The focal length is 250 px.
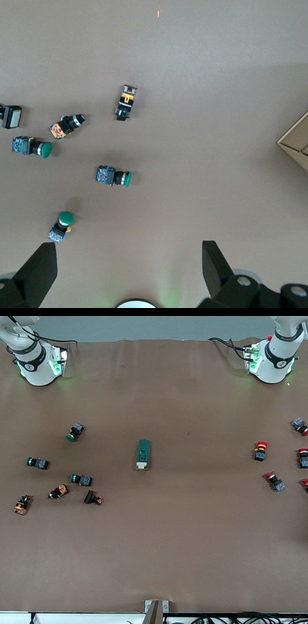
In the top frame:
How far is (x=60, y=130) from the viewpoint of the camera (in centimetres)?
53.6

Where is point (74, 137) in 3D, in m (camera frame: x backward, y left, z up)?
(-0.568, 0.183, 0.038)

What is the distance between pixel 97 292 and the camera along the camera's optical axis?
698 millimetres

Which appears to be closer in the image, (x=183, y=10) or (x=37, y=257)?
(x=37, y=257)

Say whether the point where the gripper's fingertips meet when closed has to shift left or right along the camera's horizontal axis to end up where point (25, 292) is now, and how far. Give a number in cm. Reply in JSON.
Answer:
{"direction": "left", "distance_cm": 4.3}

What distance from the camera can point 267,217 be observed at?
0.638 meters

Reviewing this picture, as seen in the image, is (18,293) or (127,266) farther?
(127,266)

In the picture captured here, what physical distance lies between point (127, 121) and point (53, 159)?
199 mm

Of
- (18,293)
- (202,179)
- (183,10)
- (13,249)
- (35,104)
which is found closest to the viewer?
(18,293)

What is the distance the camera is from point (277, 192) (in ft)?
2.030

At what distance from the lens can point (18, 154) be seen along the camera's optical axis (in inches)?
22.71

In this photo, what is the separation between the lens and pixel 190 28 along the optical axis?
1.672 feet

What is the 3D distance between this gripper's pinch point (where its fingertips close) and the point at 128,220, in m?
0.485

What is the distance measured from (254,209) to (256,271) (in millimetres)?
192

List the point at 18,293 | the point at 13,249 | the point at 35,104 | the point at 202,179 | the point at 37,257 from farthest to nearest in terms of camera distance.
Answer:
the point at 13,249
the point at 202,179
the point at 35,104
the point at 37,257
the point at 18,293

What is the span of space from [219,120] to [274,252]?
1.291 feet

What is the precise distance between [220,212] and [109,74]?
1.397 feet

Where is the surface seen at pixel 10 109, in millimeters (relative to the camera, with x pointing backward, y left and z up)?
(-517, 306, 95)

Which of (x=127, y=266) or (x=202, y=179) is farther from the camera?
(x=127, y=266)

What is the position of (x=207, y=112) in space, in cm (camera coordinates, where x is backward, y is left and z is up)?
(-55.9, -11.9, 9.3)

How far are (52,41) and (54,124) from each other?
0.576 feet

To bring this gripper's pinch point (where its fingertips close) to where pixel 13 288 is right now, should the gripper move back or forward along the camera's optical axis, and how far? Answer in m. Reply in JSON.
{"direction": "back", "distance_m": 0.063}

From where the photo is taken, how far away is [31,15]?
0.495 m

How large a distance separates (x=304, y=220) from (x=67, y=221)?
1.959 ft

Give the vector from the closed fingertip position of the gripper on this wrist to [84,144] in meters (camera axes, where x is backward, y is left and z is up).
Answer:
(-0.410, 0.146, 0.084)

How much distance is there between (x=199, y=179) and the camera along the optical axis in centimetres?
60.5

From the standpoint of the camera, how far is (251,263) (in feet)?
2.221
